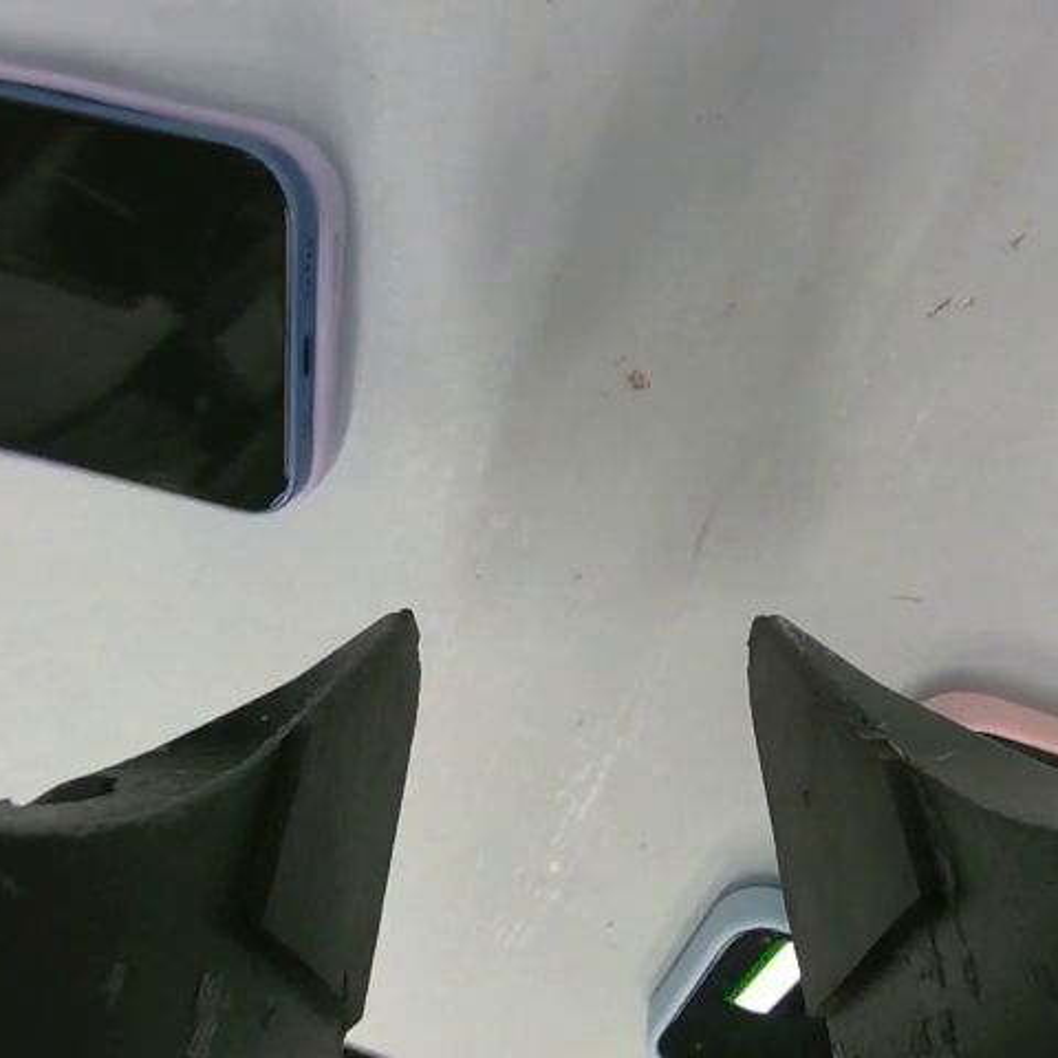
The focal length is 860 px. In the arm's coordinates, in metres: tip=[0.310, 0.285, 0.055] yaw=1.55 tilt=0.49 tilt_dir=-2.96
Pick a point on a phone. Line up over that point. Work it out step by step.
Phone: pixel (113, 285)
Going straight down, the gripper lands at: (600, 513)
Gap right in the picture ≈ -0.094 m
Gap up in the picture ≈ 0.050 m
Picture right, in the arm's axes = (cos(yaw), sin(yaw)) = (cos(1.55), sin(1.55)) = (0.021, 1.000)
Picture up, in the arm's axes = (-sin(yaw), cos(yaw)) = (-1.000, 0.021)
Move = gap right × picture right + gap up × picture up = -0.094 × (0.021, 1.000) + 0.050 × (-1.000, 0.021) = (-0.052, -0.093) m
Target = tip + move = (0.310, 0.285) + (-0.052, -0.093) = (0.258, 0.192) m
Distance to move = √((-0.052)² + (-0.093)²) = 0.107 m
Lined up before moving (within 0.02 m)? 0.107 ≥ 0.02, so no
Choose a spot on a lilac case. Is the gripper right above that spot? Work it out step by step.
Lilac case: pixel (329, 397)
Going straight down, the gripper lands at: (600, 513)
Gap right in the picture ≈ -0.057 m
Gap up in the picture ≈ 0.026 m
Picture right, in the arm's axes = (cos(yaw), sin(yaw)) = (cos(1.55), sin(1.55)) = (0.021, 1.000)
Picture up, in the arm's axes = (-sin(yaw), cos(yaw)) = (-1.000, 0.021)
Move = gap right × picture right + gap up × picture up = -0.057 × (0.021, 1.000) + 0.026 × (-1.000, 0.021) = (-0.027, -0.056) m
Target = tip + move = (0.310, 0.285) + (-0.027, -0.056) = (0.283, 0.229) m
Distance to move = √((-0.027)² + (-0.056)²) = 0.062 m
Lined up (within 0.02 m)? 0.062 ≥ 0.02, so no
